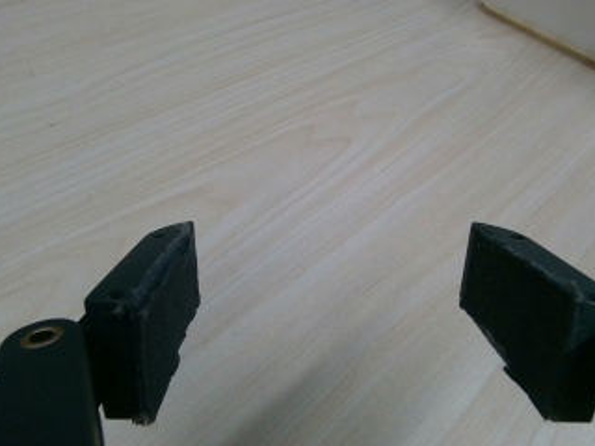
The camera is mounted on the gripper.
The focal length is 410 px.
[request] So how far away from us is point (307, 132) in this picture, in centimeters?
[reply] Close to 23.7 cm.
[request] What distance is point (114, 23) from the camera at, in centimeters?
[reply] Depth: 28.8 cm.
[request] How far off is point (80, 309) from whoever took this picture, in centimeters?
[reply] 16.3 cm, roughly.
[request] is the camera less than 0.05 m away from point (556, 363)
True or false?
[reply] false
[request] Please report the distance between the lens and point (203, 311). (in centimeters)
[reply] I'd estimate 16.7 cm.
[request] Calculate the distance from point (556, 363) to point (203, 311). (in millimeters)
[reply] Around 128 mm, point to point.
